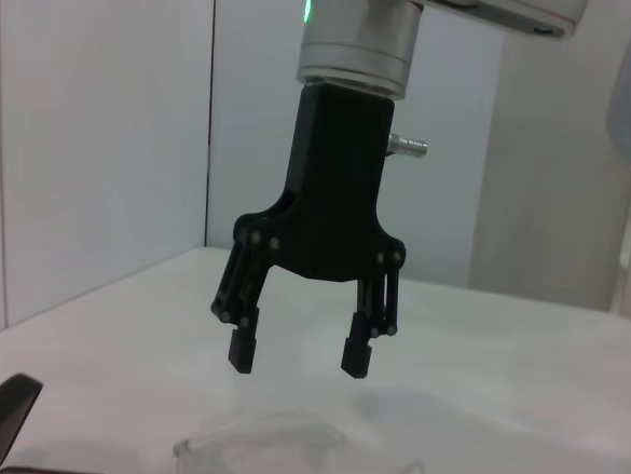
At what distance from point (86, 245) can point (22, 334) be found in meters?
0.124

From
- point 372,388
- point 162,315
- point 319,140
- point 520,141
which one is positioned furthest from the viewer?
point 520,141

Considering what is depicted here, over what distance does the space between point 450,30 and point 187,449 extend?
61.1 centimetres

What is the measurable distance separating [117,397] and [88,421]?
3.7 centimetres

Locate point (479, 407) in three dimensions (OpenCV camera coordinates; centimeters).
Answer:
(13.4, 14.0, 54.1)

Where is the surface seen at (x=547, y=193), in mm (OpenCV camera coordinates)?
(600, -112, 1707)

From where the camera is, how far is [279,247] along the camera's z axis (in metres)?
0.318

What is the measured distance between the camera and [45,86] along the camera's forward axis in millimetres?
599

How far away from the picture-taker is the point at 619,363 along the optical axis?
0.659 m

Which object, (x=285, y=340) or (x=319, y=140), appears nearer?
(x=319, y=140)

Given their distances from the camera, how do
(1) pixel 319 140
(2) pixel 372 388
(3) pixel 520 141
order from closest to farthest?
(1) pixel 319 140 < (2) pixel 372 388 < (3) pixel 520 141

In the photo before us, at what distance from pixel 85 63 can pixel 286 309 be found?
328mm

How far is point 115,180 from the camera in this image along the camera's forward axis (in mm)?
730

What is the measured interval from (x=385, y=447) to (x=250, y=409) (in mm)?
108

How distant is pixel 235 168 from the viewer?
92.8 centimetres

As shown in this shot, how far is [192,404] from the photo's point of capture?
0.510 m

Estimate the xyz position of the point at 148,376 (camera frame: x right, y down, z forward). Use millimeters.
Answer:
(-139, 116, 549)

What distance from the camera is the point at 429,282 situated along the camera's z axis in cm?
88.8

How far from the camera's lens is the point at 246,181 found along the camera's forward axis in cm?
92.9

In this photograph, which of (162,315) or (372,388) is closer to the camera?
(372,388)

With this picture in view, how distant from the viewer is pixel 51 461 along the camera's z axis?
1.388 ft

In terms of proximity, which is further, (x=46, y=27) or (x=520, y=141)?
(x=520, y=141)

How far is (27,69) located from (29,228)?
0.142m
